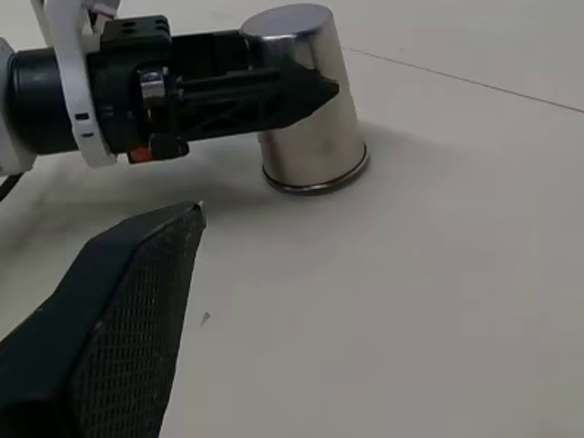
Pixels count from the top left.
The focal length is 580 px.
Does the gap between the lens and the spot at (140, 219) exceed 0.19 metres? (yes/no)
no

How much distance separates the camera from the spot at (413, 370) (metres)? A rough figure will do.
0.22 metres

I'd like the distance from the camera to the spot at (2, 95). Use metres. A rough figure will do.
0.25 metres

